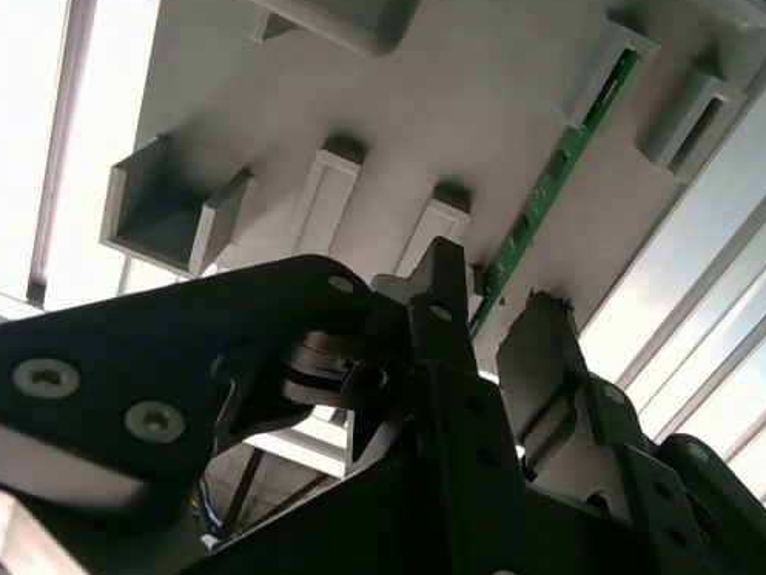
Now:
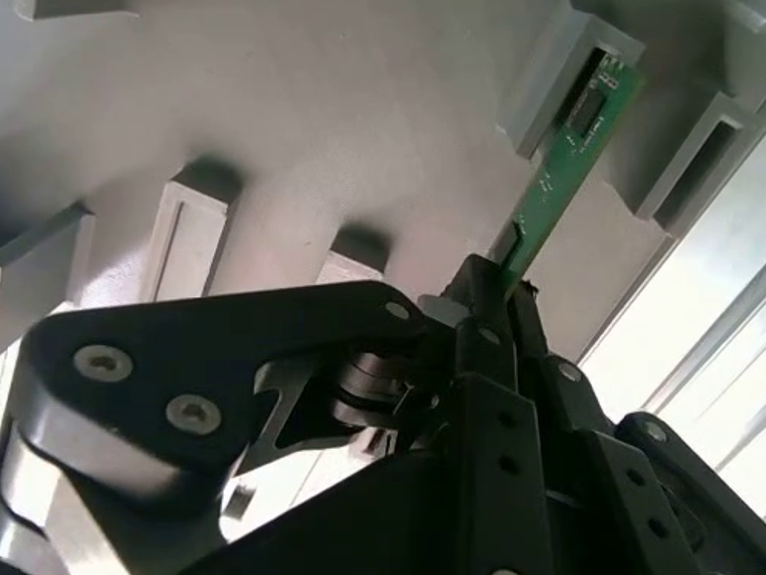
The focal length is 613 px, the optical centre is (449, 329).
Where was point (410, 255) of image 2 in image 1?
[486, 203]
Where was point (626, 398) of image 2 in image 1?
[649, 318]
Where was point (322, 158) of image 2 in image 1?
[425, 131]
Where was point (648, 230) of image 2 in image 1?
[665, 176]
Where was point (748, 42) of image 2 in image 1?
[734, 40]
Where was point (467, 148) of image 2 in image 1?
[531, 122]
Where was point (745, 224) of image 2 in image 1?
[737, 176]
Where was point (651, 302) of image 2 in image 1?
[667, 239]
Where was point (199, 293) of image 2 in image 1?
[331, 234]
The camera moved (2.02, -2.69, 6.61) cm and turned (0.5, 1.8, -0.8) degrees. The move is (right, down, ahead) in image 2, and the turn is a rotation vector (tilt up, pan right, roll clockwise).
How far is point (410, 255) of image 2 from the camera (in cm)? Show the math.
Same point in image 1: (486, 203)
Lens distortion: small
Corrected for the turn = (486, 203) rotated by (-0.5, -1.8, 0.8) degrees = (468, 209)
Parallax in x = 468 - 410 = 58 px
Pixels from centre = 468 - 449 = 19 px
Depth = (focal length * move right - pixels from centre * move ahead) / parallax = (613 * 2.02 - 19 * 6.61) / 58 = (1238.26 - 125.59) / 58 = 1112.67 / 58 = 19.2 cm
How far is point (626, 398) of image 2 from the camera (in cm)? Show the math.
Same point in image 1: (649, 318)
Lens distortion: small
Corrected for the turn = (649, 318) rotated by (-0.5, -1.8, 0.8) degrees = (628, 326)
Parallax in y = 326 - 398 = -72 px
Pixels from centre = 326 - 329 = -3 px
Depth = (focal length * move down - pixels from centre * move ahead) / parallax = (613 * (-2.69) - (-3) * 6.61) / (-72) = (-1648.97 - (-19.83)) / (-72) = -1629.14 / (-72) = 22.6 cm
